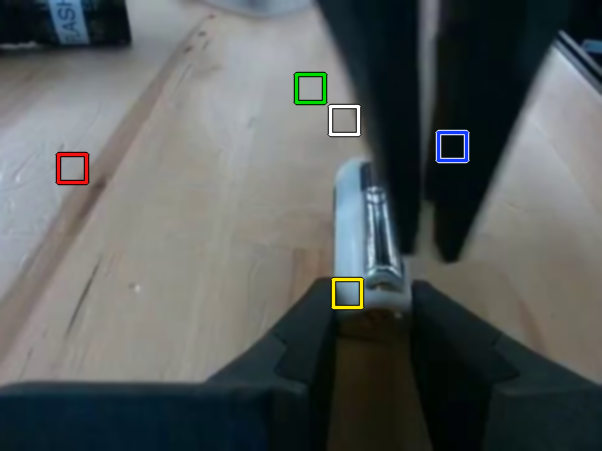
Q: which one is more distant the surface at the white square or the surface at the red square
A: It's the surface at the white square.
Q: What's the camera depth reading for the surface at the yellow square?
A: Around 96 mm.
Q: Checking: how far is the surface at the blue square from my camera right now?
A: I'd estimate 84 mm.
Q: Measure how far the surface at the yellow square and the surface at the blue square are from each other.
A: It's about 41 mm.
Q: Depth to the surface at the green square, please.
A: 193 mm.
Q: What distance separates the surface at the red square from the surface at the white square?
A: I get 106 mm.
